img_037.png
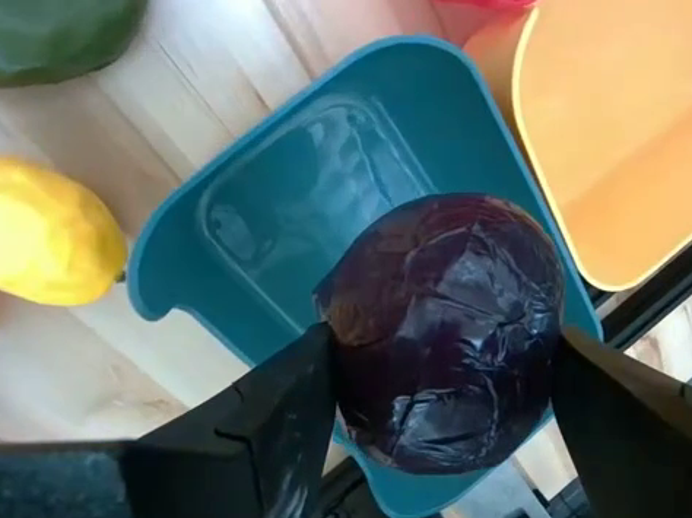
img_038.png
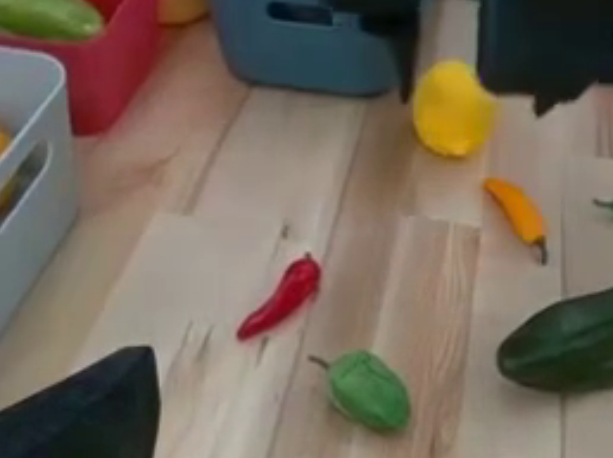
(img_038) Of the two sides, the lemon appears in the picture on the right.
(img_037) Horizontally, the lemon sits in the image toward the left.
